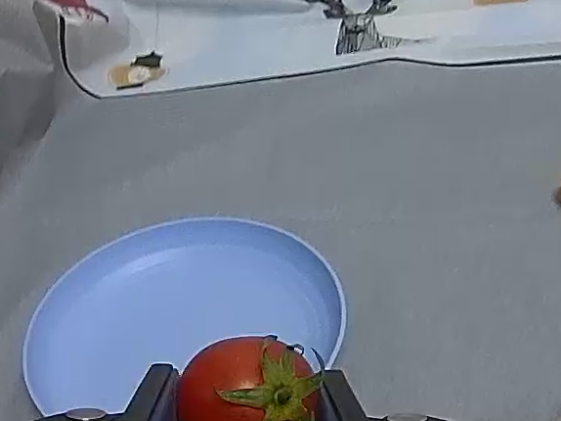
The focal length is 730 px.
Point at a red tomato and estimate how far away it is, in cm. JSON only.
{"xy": [246, 394], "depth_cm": 12.5}
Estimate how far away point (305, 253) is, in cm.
46.0
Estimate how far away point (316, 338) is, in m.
0.418
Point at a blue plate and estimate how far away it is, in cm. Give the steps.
Position in the image: (176, 288)
Opposite edges: (23, 343), (335, 274)
Size in pixels = √((335 − 23)² + (343 − 274)²) = 320 px
Actual size ≈ 19.6 cm
Distance = focal length × actual size ÷ size in pixels = 730 × 19.6 ÷ 320 = 44.7 cm
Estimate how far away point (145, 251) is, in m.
0.497
